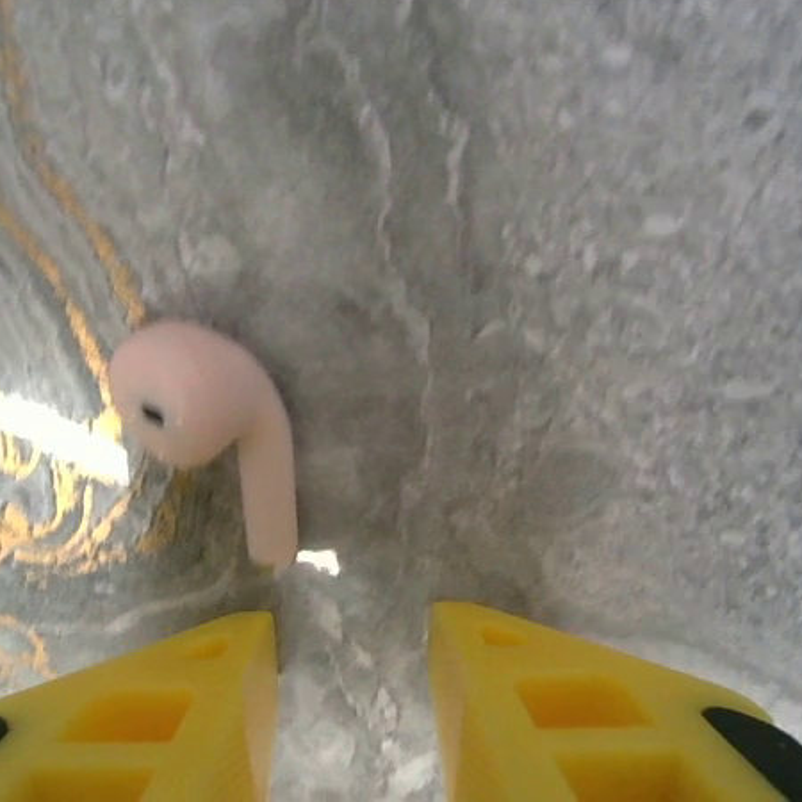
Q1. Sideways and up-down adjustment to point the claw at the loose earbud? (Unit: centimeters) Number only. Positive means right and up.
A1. -1.6, 3.7

